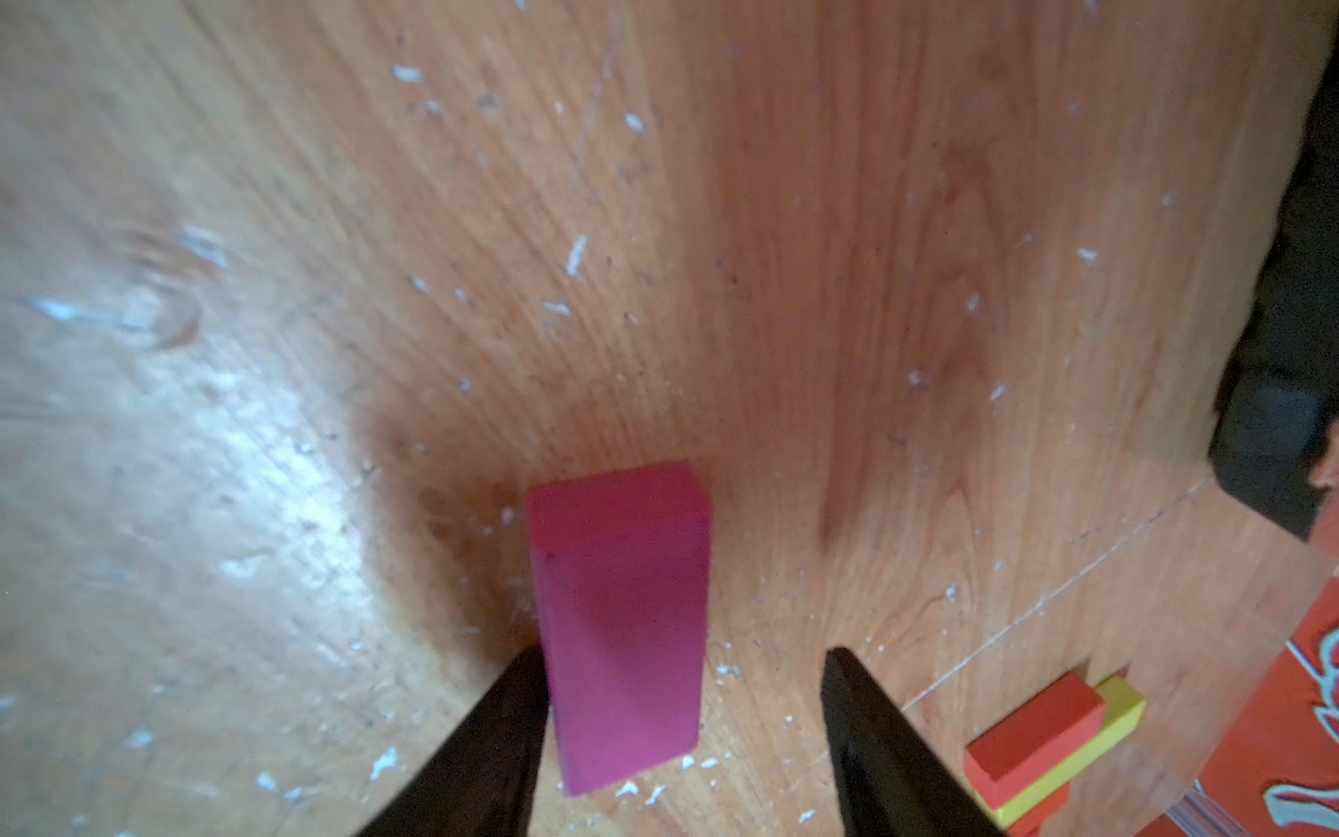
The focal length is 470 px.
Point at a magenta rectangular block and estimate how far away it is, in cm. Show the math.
Location: (634, 588)
Opposite edges: (541, 640), (706, 618)
Size in the image = √((706 - 541)² + (640 - 618)²) = 166 px
True size ≈ 2.9 cm
Depth = focal length × true size / size in the image = 470 × 2.9 / 166 = 8.2 cm
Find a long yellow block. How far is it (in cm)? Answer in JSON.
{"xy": [1127, 704], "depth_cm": 22.6}
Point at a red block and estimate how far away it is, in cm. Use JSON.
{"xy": [1053, 725], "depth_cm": 20.0}
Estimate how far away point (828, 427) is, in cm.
9.5
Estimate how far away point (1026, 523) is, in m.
0.140
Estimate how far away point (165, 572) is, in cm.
6.3
